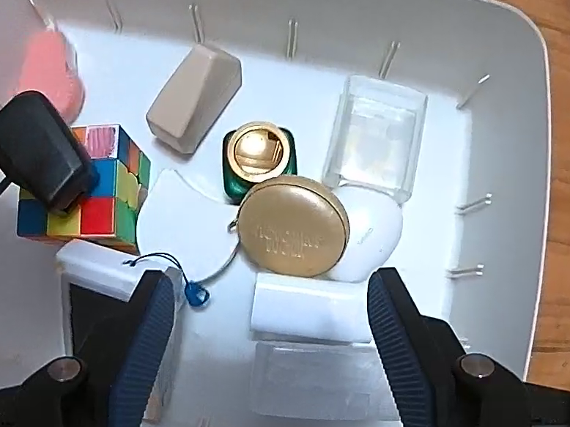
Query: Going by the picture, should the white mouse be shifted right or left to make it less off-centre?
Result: Left.
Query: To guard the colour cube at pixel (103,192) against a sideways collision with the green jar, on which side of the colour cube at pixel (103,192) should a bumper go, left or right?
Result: Right.
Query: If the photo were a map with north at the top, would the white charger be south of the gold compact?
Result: Yes.
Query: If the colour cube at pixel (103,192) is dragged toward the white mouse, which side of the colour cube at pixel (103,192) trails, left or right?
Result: Left.
